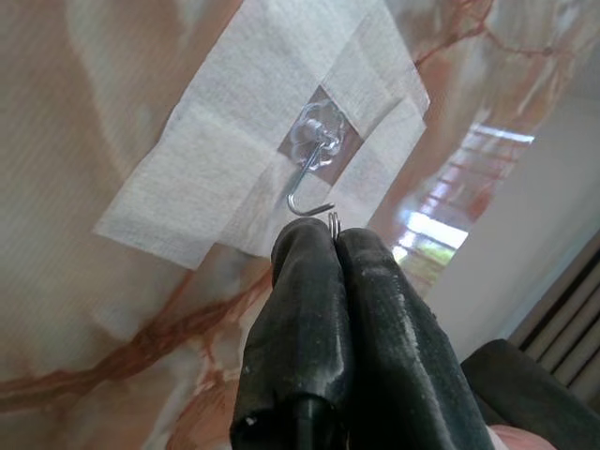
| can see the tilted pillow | no |
